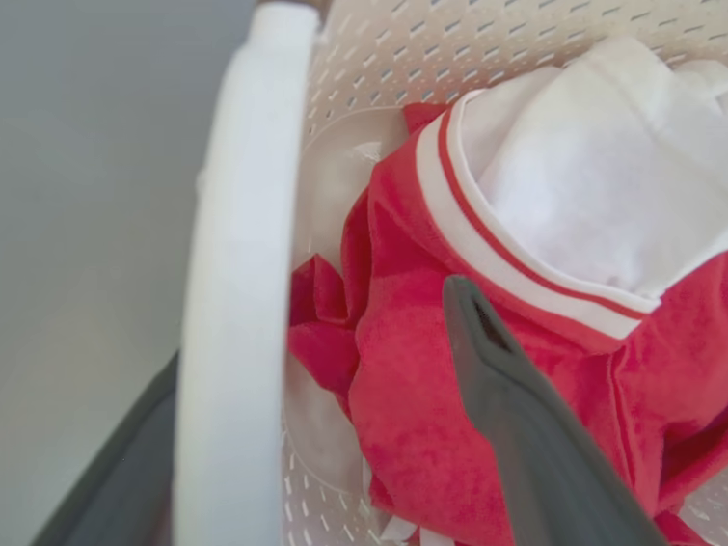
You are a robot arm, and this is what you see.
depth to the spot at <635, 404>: 144 millimeters
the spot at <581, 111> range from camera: 132 millimeters
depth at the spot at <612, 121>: 131 millimeters
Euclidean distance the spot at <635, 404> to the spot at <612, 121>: 83 millimeters
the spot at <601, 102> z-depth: 132 millimeters
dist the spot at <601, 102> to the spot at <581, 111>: 6 millimeters
